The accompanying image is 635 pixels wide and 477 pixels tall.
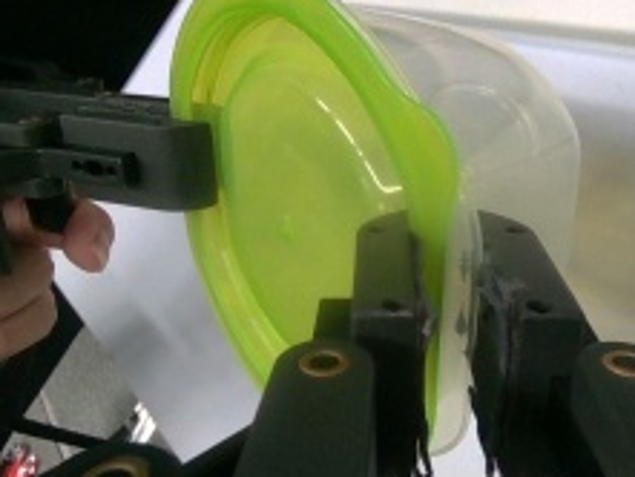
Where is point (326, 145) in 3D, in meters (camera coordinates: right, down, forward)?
(0.002, -0.020, 0.131)

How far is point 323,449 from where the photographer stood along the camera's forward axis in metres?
0.06

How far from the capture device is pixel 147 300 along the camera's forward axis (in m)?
0.37

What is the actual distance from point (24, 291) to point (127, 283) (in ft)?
0.53

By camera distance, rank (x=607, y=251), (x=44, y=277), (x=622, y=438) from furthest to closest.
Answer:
(x=44, y=277) > (x=607, y=251) > (x=622, y=438)

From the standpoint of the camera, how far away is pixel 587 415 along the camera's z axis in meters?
0.06

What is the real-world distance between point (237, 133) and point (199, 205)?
0.082 feet

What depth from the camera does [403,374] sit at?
7.6cm

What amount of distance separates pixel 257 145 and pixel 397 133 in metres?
0.07

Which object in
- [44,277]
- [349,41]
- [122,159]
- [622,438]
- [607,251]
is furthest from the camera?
[44,277]

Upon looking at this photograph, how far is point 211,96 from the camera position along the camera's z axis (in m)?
0.17

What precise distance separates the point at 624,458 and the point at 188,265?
0.32 m

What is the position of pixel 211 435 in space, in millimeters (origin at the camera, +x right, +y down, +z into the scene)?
(-47, 89, 289)

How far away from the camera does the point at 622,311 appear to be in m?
0.18

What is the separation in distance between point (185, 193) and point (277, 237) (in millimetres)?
28

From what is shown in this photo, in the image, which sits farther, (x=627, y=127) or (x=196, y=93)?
(x=627, y=127)

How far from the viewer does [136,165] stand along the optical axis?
6.65 inches

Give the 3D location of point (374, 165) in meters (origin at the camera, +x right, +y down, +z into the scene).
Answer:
(0.011, -0.014, 0.119)

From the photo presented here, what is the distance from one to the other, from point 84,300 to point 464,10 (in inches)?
11.95

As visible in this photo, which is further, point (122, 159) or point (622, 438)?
point (122, 159)

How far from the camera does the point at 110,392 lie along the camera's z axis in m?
1.52

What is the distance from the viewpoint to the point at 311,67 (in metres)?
0.13

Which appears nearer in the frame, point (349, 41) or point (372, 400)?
point (372, 400)
